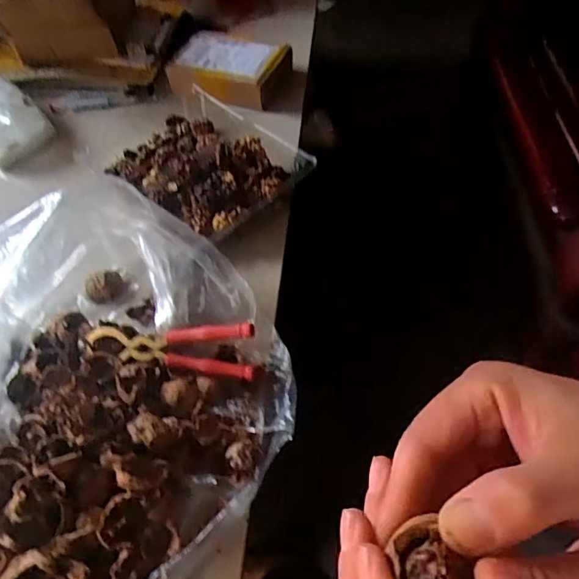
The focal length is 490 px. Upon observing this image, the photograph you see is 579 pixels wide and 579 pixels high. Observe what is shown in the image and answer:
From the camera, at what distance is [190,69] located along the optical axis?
2.040 ft

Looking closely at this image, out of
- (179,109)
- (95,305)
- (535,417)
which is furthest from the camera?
(179,109)

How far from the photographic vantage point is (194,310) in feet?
1.486

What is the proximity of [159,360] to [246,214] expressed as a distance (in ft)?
0.555

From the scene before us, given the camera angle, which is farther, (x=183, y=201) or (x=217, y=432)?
(x=183, y=201)

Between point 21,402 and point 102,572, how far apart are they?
160 mm

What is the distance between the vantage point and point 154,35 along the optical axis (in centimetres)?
72.5

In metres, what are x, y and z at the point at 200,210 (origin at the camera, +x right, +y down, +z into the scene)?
(-0.092, -0.081, 0.505)

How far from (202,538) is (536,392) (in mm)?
244

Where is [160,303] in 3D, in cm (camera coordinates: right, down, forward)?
(-11.6, 1.2, 44.2)

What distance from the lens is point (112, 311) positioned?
0.497m

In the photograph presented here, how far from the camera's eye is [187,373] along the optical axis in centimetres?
42.6

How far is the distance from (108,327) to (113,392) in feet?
0.196

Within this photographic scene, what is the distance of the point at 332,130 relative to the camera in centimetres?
111.0

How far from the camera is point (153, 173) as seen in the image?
550mm

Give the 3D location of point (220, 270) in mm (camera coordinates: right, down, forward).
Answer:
(-63, -18, 446)

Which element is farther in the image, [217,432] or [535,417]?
[217,432]

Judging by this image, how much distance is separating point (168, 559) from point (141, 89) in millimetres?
576

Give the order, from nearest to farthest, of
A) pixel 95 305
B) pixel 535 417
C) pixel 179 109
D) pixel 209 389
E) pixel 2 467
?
pixel 535 417 < pixel 2 467 < pixel 209 389 < pixel 95 305 < pixel 179 109

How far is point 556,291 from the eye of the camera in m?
0.712

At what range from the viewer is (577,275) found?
66.7cm

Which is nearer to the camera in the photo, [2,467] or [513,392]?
[513,392]

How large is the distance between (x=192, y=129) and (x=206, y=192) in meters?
0.131
